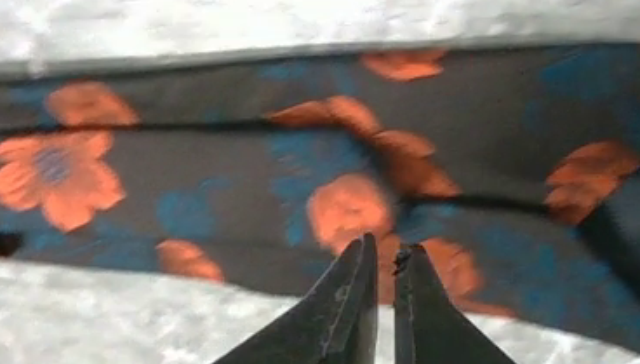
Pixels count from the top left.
1. Which one is closer up, point (x=333, y=343) or point (x=573, y=326)? Tell me briefly.
Point (x=333, y=343) sits closer.
2. Camera-to-point (x=616, y=84) range in centimetres? Tell me briefly.
14.3 centimetres or so.
3. distance from point (x=458, y=284) to point (x=166, y=202) in centimetres? Tell me briefly.
They're about 7.9 centimetres apart.
